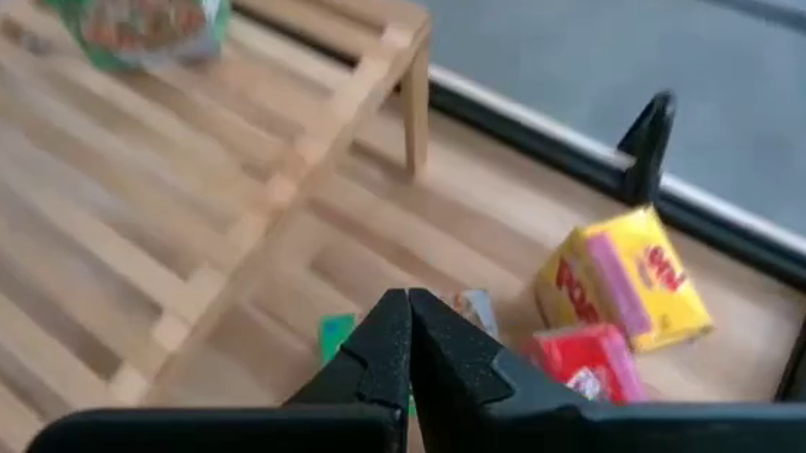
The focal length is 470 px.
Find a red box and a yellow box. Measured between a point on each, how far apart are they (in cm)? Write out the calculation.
Red box: at (582, 356), depth: about 23.0 cm
Yellow box: at (614, 278), depth: about 24.2 cm
Difference across the image: about 4.3 cm
Depth difference = 24.2 - 23.0 = 1.2 cm
Distance = sqrt(difference across the image^2 + depth difference^2) = sqrt(4.3^2 + 1.2^2) = 4.5 cm
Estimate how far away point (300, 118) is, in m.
0.244
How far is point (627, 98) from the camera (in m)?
1.384
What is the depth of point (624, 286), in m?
0.239
